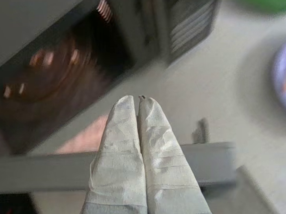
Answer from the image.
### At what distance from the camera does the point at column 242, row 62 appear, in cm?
47.0

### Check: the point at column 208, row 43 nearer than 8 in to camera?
no

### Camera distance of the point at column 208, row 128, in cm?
45.7

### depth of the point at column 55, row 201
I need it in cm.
47.3

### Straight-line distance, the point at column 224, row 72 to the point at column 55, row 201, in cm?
39.9

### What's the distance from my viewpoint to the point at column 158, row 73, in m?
0.482

